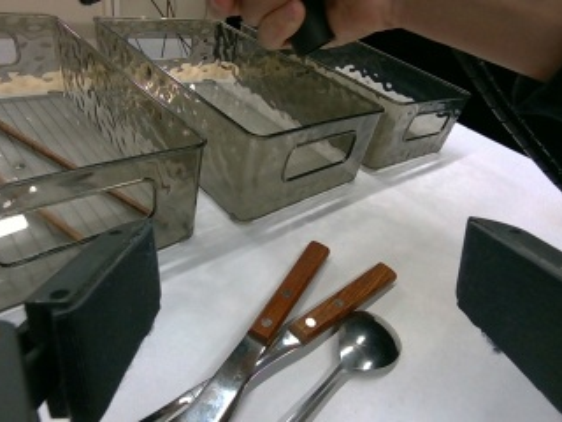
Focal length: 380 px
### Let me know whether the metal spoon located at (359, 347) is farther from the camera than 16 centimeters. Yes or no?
Yes.

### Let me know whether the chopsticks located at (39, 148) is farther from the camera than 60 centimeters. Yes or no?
No.

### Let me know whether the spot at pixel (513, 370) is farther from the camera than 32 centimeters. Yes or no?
No.

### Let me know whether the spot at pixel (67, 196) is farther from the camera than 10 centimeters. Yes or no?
Yes.

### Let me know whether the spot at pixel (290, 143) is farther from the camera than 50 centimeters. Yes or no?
No.

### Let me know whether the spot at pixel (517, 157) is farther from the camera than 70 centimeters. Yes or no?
No.

